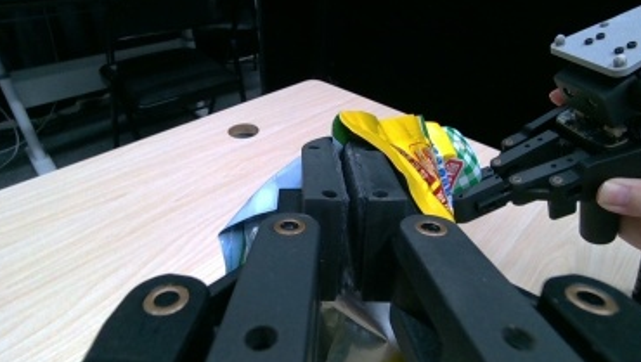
delta depth the surface at (317, 134) vs the surface at (321, 174)?
0.51 metres
delta depth the surface at (340, 84) vs the surface at (570, 101)?
1.40 metres
closer one? the surface at (103, 16) / the surface at (416, 82)
the surface at (416, 82)
Camera distance of the surface at (85, 7)?
1.64 metres
Checking: how far is the surface at (85, 7) from the surface at (317, 134)?
1.64 metres
Distance, the surface at (570, 101) to the surface at (416, 82)?
1.18 metres
